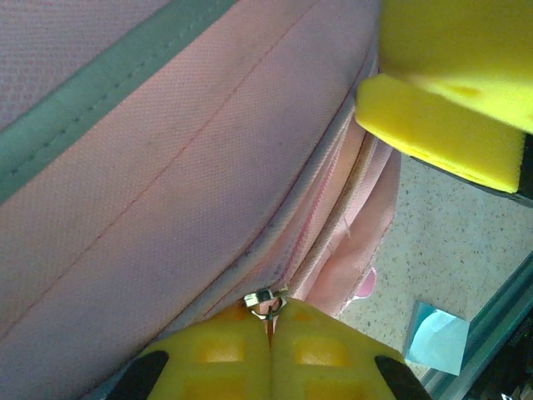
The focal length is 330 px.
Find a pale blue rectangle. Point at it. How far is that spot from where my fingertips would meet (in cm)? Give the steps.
Where the fingertips would meet: pixel (270, 318), depth: about 9.3 cm
Pale blue rectangle: pixel (437, 337), depth: about 29.1 cm
Forward = object depth - fingertip depth = 29.1 - 9.3 = 19.8 cm
Right of the fingertips: about 15.4 cm
Down from the fingertips: about 9.1 cm
Total distance = sqrt(forward^2 + right^2 + down^2) = sqrt(19.8^2 + 15.4^2 + 9.1^2) = 26.7 cm
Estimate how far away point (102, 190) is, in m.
0.07
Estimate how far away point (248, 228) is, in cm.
8.3
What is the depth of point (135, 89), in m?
0.07
